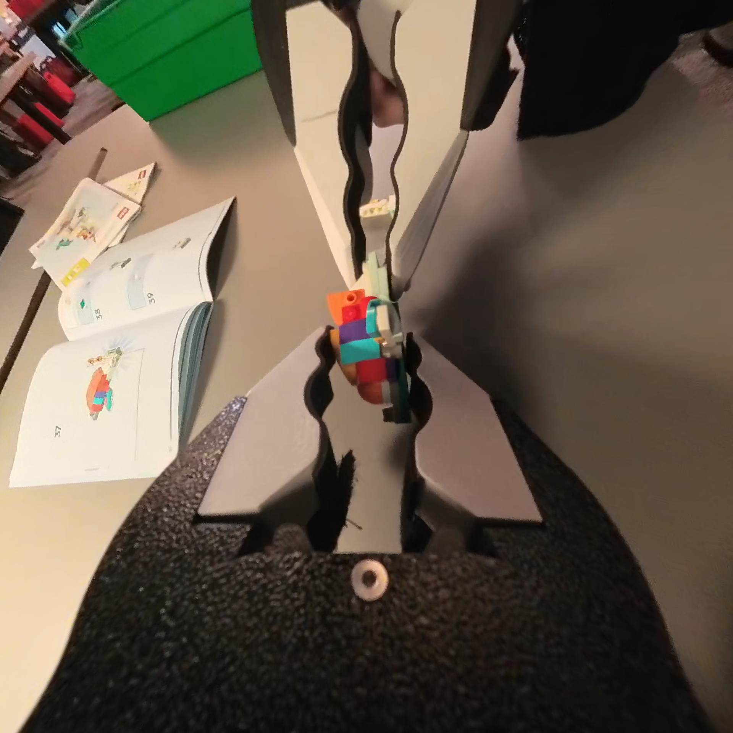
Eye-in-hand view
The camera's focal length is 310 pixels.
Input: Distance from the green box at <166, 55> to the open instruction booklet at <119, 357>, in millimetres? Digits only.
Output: 409
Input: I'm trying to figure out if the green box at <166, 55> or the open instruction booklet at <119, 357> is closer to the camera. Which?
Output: open instruction booklet
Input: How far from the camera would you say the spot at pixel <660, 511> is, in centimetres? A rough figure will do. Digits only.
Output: 11
